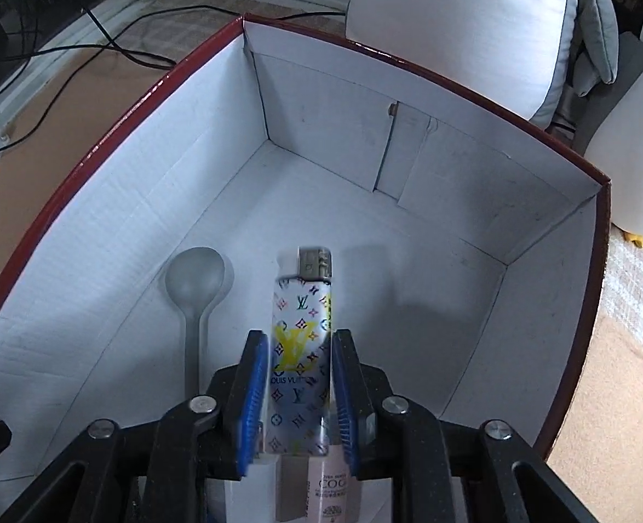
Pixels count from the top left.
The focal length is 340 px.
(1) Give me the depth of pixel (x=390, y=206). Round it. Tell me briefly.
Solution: The depth of pixel (x=390, y=206) is 21 cm.
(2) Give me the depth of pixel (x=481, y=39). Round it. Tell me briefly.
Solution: The depth of pixel (x=481, y=39) is 15 cm.
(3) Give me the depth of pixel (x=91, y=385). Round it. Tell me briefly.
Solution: The depth of pixel (x=91, y=385) is 16 cm.
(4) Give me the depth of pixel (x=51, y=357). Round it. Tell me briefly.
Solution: The depth of pixel (x=51, y=357) is 13 cm.
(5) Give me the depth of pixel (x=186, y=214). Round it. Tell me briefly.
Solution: The depth of pixel (x=186, y=214) is 19 cm.
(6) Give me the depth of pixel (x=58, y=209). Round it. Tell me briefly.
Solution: The depth of pixel (x=58, y=209) is 10 cm.
